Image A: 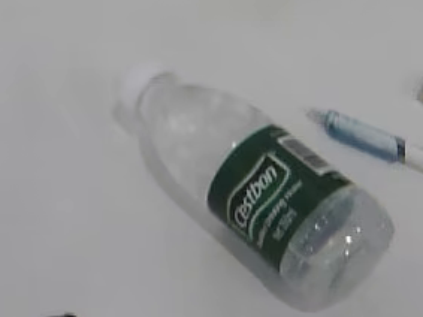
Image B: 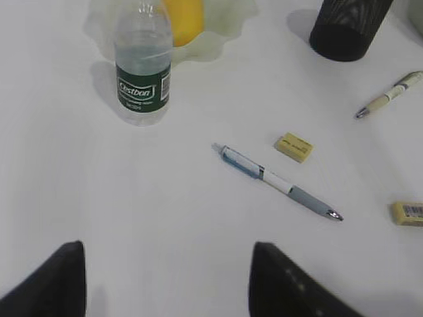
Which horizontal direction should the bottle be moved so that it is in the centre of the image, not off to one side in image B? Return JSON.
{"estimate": "right"}
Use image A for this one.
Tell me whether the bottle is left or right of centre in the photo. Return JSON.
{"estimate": "right"}
